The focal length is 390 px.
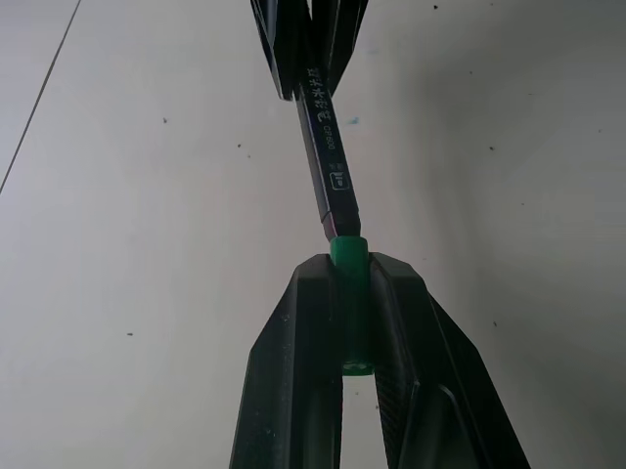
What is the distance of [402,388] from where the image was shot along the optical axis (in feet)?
0.212

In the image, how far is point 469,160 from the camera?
14.3 centimetres

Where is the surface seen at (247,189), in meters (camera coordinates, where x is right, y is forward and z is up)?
(-0.027, 0.157, 0.019)

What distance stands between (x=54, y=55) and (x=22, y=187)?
10.5 centimetres

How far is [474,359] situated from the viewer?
0.065 m

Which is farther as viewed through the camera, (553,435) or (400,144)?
(400,144)

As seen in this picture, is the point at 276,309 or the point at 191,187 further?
the point at 191,187

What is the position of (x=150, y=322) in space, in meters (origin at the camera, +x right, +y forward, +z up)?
(-0.060, 0.142, -0.032)

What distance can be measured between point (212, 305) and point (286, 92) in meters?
0.077

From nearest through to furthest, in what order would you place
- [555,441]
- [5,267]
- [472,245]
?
[555,441] < [472,245] < [5,267]

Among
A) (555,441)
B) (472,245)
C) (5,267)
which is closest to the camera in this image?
(555,441)

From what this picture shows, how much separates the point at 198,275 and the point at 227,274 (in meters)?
0.012

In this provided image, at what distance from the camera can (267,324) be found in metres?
0.071

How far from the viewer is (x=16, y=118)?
0.746 feet

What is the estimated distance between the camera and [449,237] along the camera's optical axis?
13.3 cm

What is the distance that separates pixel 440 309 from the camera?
0.074m

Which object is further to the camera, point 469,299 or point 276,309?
point 469,299

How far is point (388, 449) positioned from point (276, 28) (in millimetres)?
107

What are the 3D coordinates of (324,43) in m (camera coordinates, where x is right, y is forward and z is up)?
(0.003, 0.113, 0.057)

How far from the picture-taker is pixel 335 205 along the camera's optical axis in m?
0.097

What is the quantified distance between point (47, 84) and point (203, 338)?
8.19 inches

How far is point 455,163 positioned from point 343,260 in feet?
0.255

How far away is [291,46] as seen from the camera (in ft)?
0.364
